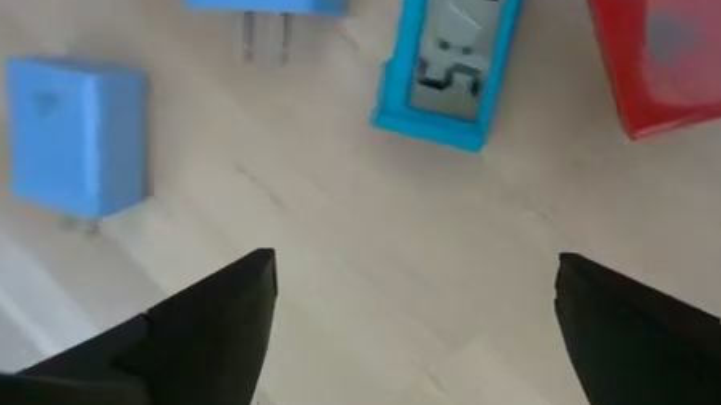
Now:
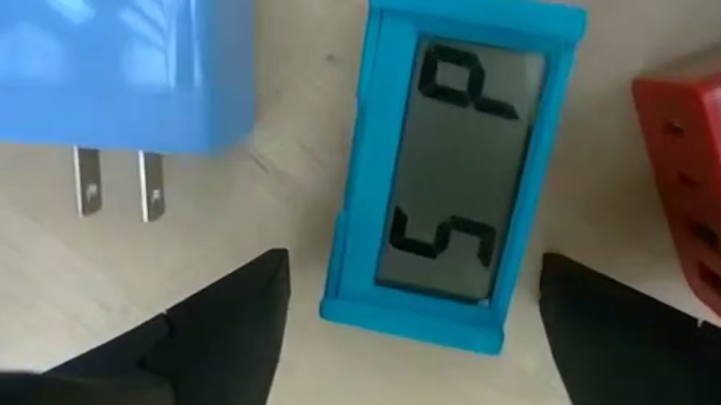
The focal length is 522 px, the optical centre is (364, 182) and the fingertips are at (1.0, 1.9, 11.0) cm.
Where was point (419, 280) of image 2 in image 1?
[435, 107]
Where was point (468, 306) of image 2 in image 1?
[464, 123]
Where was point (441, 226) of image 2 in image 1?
[448, 69]
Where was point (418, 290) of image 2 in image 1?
[434, 113]
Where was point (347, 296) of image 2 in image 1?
[389, 113]
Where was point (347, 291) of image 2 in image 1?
[389, 110]
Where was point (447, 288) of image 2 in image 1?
[452, 113]
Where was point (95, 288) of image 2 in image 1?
[244, 117]
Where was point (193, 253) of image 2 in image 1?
[303, 94]
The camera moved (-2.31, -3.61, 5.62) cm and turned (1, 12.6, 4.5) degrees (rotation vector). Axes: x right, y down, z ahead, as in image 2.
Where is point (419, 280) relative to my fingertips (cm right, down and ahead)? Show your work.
In image 1: (435, 107)
Lens distortion: small
Corrected for the turn = (435, 107) rotated by (-1, -12.6, -4.5) degrees = (314, 116)
Parallax in y = 116 - 280 = -164 px
Pixels from centre = 116 - 182 = -66 px
Depth = (focal length × move down - pixels from centre × move ahead) / parallax = (522 × (-3.61) - (-66) × 5.62) / (-164) = (-1884.42 - (-370.92)) / (-164) = -1513.5 / (-164) = 9.2 cm
Right of the camera = (x - centre x) × depth / focal length = (419 - 364) × 9.2 / 522 = 1.0 cm
Down from the camera = (y - centre y) × depth / focal length = (280 - 182) × 9.2 / 522 = 1.7 cm
From the fingertips = (right, down, depth) - fingertips = (1.0, 1.7, 9.2) - (1.0, 1.9, 11.0) = (0.0, -0.2, -1.8) cm
Between the fingers? yes
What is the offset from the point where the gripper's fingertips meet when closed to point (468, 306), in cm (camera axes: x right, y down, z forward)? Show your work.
In image 1: (464, 123)
Lens distortion: small
Corrected for the turn = (464, 123) rotated by (-1, -12.6, -4.5) degrees = (344, 130)
Parallax in y = 130 - 306 = -176 px
Pixels from centre = 130 - 182 = -52 px
Depth = (focal length × move down - pixels from centre × move ahead) / parallax = (522 × (-3.61) - (-52) × 5.62) / (-176) = (-1884.42 - (-292.24)) / (-176) = -1592.18 / (-176) = 9.0 cm
Right of the camera = (x - centre x) × depth / focal length = (468 - 364) × 9.0 / 522 = 1.8 cm
Down from the camera = (y - centre y) × depth / focal length = (306 - 182) × 9.0 / 522 = 2.1 cm
From the fingertips = (right, down, depth) - fingertips = (1.8, 2.1, 9.0) - (1.0, 1.9, 11.0) = (0.8, 0.2, -2.0) cm
Between the fingers? yes
